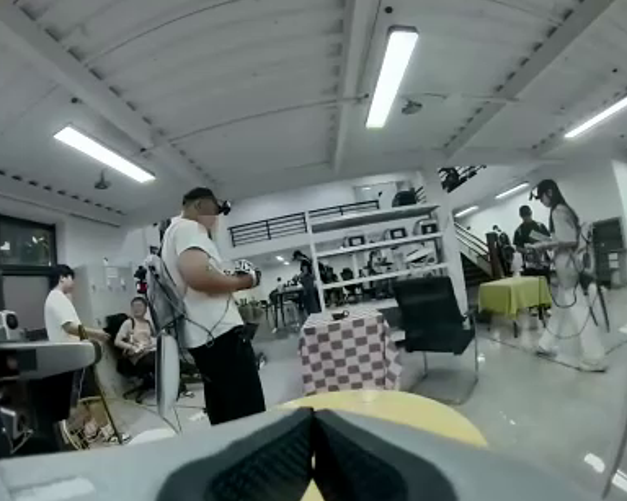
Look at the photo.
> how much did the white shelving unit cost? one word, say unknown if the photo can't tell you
Unknown
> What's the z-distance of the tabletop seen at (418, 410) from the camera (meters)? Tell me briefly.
Somewhere near 0.54 m.
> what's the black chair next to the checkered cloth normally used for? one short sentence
It's used for sitting on.
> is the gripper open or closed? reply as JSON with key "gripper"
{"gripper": "closed"}
